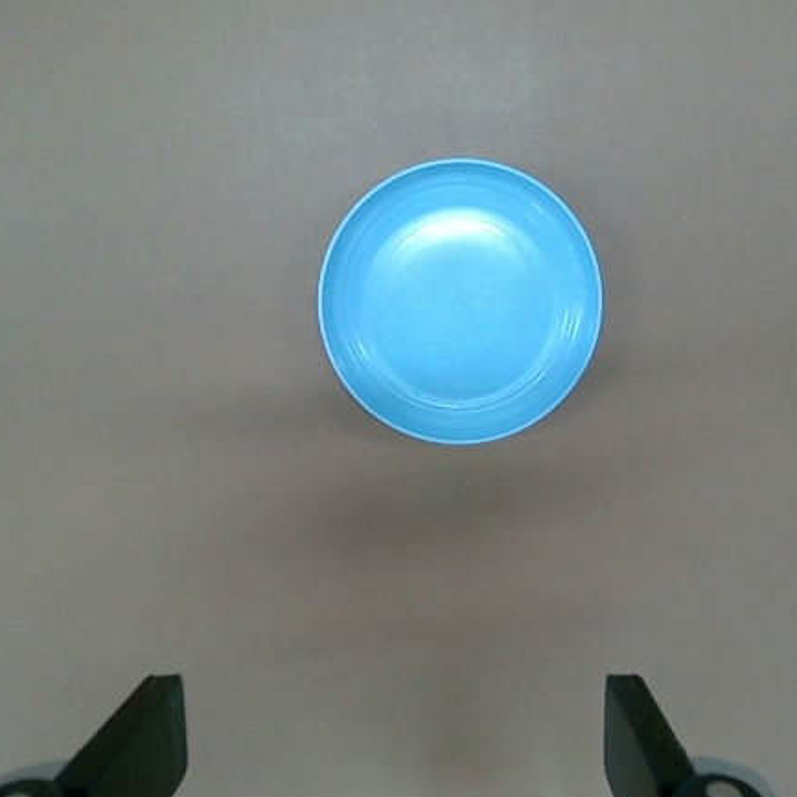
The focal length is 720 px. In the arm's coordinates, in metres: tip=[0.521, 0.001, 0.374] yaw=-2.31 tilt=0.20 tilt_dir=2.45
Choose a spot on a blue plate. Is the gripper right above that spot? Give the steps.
Blue plate: at (459, 288)
Going straight down, the gripper lands at: (421, 360)
Gap right in the image ≈ 0.028 m
Gap up in the image ≈ 0.051 m
Image right, in the arm's axes = (cos(yaw), sin(yaw)) = (cos(-2.31), sin(-2.31)) = (-0.674, -0.739)
Image up, in the arm's axes = (-sin(yaw), cos(yaw)) = (0.739, -0.674)
Move = gap right × image right + gap up × image up = 0.028 × (-0.674, -0.739) + 0.051 × (0.739, -0.674) = (0.019, -0.055) m
Target = tip + move = (0.521, 0.001) + (0.019, -0.055) = (0.540, -0.054) m
Length of the move = √(0.019² + (-0.055)²) = 0.058 m
Lined up (within 0.02 m)? 0.058 ≥ 0.02, so no
